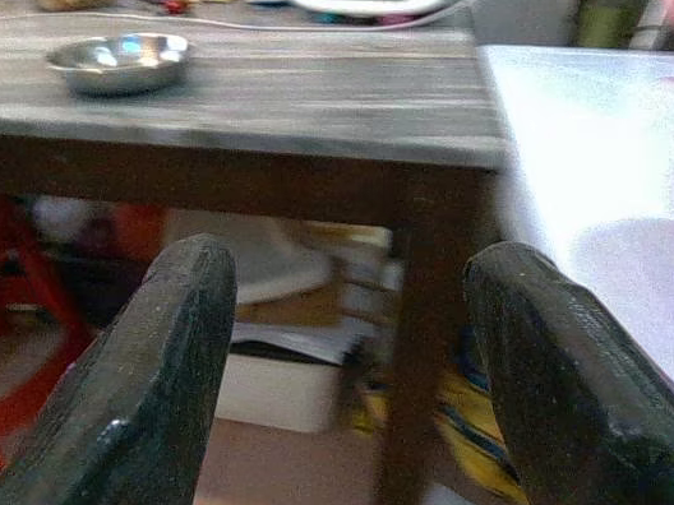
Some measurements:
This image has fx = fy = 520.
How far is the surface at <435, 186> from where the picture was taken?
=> 37.1 centimeters.
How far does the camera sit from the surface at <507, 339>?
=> 8.5 centimeters.
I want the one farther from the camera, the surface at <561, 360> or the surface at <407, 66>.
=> The surface at <407, 66>.
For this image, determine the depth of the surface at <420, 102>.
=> 42.9 centimeters.
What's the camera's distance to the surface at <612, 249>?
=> 24.9 centimeters.
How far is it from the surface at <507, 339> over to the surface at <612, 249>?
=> 19.4 centimeters.
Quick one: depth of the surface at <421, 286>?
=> 44.0 centimeters.
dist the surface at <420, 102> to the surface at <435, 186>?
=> 9.7 centimeters.
